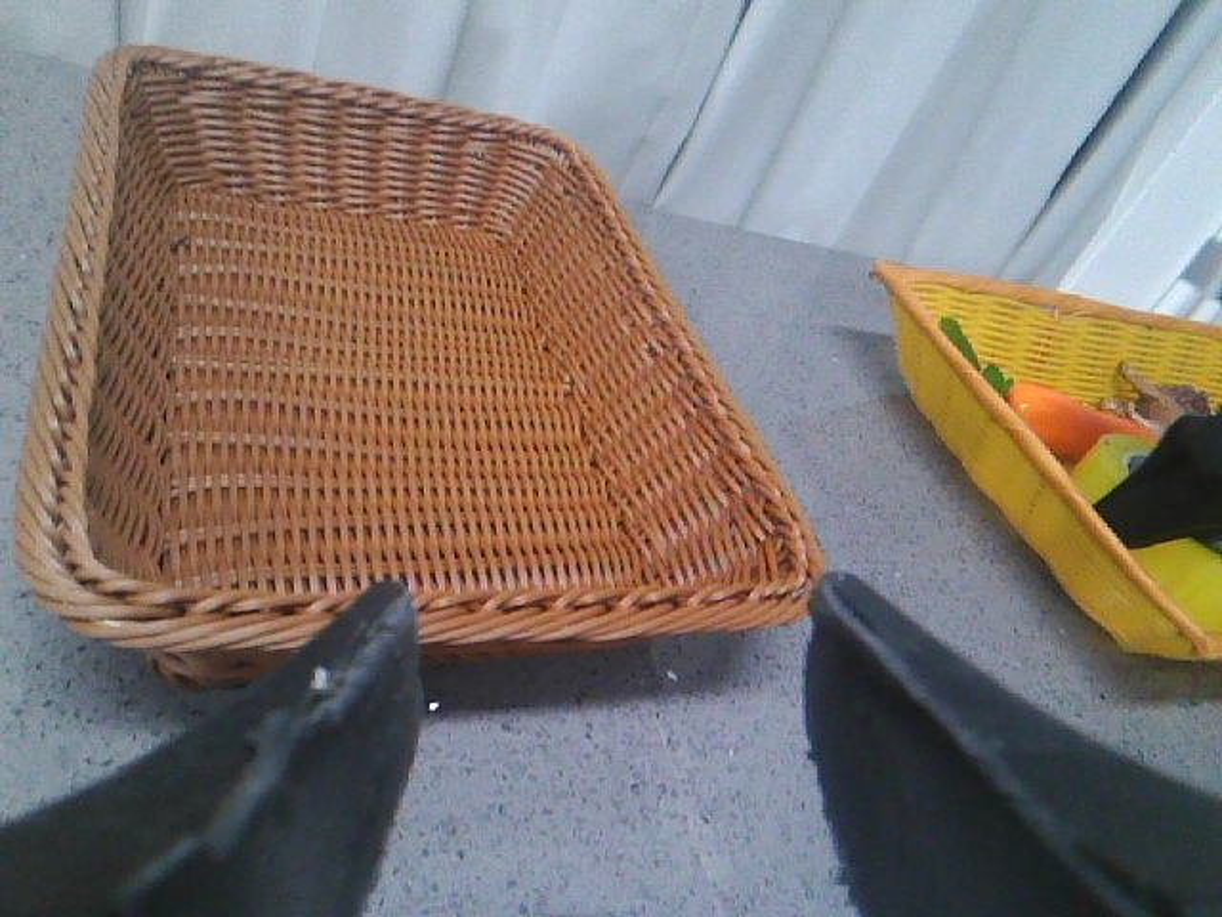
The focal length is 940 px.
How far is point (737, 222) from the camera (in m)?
0.712
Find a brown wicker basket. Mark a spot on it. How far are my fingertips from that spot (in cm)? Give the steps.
Where the fingertips would meet: at (608, 688), depth ≈ 11.6 cm
Brown wicker basket: at (382, 383), depth ≈ 39.5 cm
Ahead = object depth − fingertip depth = 39.5 − 11.6 = 27.9 cm
Right of the fingertips ≈ -9.6 cm
Down from the fingertips ≈ -4.9 cm
Straight-line distance = √(ahead² + right² + down²) = √(27.9² + (-9.6)² + (-4.9)²) = 29.9 cm
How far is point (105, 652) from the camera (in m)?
0.277
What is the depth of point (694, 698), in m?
0.345
